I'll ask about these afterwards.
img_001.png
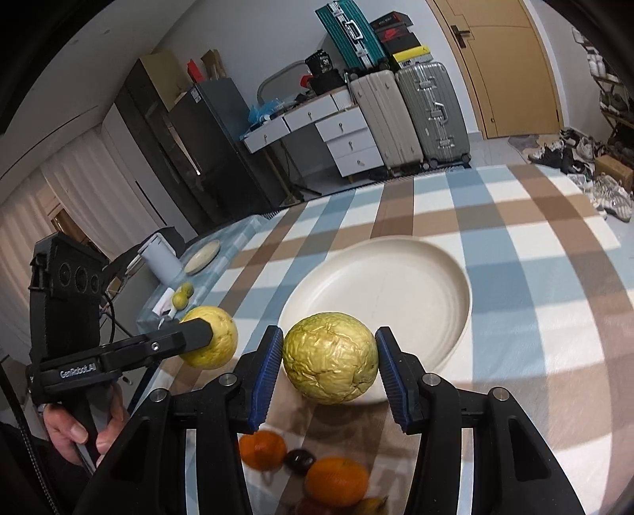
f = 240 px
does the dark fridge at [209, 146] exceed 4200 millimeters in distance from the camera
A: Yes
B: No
B
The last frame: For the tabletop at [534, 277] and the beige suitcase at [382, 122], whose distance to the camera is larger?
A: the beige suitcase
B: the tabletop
A
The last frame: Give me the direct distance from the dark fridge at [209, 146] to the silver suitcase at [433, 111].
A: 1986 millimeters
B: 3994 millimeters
A
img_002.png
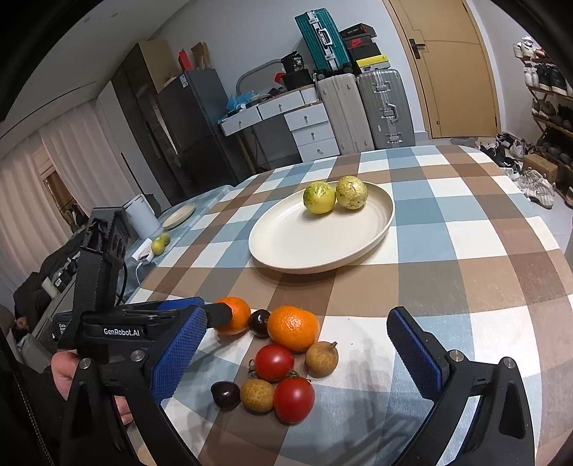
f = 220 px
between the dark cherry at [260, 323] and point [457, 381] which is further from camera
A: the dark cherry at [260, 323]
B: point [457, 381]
A
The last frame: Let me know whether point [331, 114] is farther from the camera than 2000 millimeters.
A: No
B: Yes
A
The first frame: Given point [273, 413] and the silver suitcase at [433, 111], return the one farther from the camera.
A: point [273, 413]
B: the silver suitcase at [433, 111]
B
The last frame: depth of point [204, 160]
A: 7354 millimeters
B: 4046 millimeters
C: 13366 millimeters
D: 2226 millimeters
D
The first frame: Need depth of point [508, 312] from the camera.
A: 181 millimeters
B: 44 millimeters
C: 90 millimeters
A
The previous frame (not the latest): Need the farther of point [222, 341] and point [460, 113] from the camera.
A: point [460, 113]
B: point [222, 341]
A
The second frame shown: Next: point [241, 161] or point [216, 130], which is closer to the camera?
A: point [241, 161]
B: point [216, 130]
B
